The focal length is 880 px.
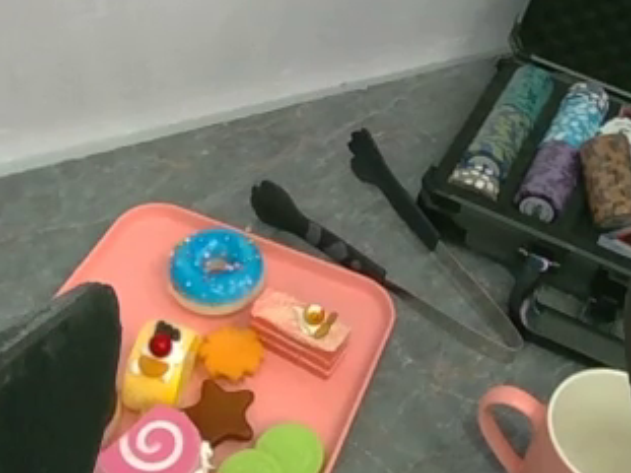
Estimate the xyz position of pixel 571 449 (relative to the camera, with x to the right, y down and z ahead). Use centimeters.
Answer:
(15.7, 13.0, 53.2)

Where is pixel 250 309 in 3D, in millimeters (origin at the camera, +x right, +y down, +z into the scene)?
(-45, 51, 634)

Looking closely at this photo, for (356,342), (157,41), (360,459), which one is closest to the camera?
(360,459)

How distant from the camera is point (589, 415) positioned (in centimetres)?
52.3

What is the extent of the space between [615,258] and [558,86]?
0.20 metres

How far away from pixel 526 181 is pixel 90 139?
14.22 inches

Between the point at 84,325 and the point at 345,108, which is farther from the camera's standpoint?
the point at 345,108

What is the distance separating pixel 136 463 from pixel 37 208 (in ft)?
0.83

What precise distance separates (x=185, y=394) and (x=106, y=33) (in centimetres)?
29.5

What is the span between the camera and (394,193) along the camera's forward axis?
0.72 meters

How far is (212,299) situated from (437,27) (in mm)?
404

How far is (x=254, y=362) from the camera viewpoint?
59.0cm

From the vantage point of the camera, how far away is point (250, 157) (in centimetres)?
74.9

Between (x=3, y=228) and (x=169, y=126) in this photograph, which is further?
(x=169, y=126)

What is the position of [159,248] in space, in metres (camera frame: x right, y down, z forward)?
(-0.115, 0.008, 0.664)

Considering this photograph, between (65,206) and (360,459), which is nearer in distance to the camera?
(360,459)

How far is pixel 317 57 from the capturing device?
2.681 feet

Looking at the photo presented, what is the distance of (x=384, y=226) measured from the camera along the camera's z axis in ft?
2.33

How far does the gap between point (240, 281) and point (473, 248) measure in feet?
0.65

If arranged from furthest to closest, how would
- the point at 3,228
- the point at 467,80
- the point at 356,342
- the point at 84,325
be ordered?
the point at 467,80 > the point at 3,228 > the point at 356,342 > the point at 84,325

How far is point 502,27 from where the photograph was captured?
90.9cm

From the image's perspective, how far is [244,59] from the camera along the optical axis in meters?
0.78

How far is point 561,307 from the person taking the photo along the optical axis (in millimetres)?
669
